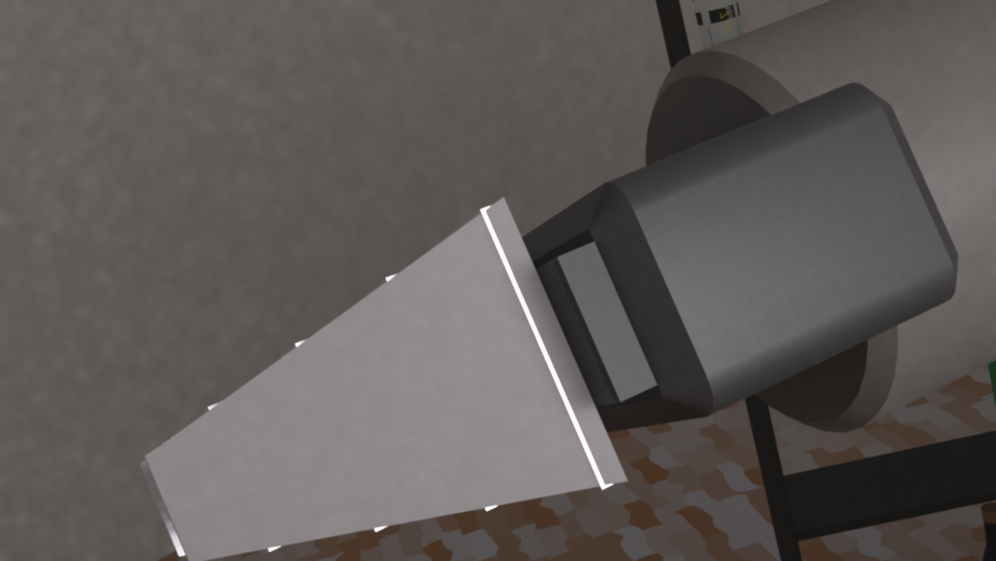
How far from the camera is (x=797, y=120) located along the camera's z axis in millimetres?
170

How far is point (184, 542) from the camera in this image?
18.1 cm

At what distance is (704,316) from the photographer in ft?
0.53

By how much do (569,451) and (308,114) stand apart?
3.34 meters

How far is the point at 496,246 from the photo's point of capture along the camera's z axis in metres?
0.17

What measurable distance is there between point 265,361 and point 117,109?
0.69 m

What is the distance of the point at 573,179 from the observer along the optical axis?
4.03 metres

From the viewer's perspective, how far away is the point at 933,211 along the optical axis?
0.17 meters

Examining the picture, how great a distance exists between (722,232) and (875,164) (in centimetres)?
2.3

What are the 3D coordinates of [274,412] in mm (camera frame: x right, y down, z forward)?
(-28, 17, 177)

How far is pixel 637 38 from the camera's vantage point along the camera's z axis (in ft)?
13.75

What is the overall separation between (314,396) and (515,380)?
0.03 meters

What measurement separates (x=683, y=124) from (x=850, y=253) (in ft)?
0.22

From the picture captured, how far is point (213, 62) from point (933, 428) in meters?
1.80

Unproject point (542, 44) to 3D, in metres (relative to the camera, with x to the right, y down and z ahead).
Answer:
(0.125, -0.662, 3.942)

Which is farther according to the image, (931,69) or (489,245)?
(931,69)

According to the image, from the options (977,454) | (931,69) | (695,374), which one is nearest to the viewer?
(695,374)

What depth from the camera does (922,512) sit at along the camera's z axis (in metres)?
1.84

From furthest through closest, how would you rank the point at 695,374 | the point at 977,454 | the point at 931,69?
the point at 977,454 → the point at 931,69 → the point at 695,374

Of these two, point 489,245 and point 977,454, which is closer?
point 489,245

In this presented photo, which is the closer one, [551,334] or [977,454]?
[551,334]

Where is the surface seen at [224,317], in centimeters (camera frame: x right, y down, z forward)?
(-64.5, 8.8, 331.0)

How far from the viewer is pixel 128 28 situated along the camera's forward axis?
3.13 metres
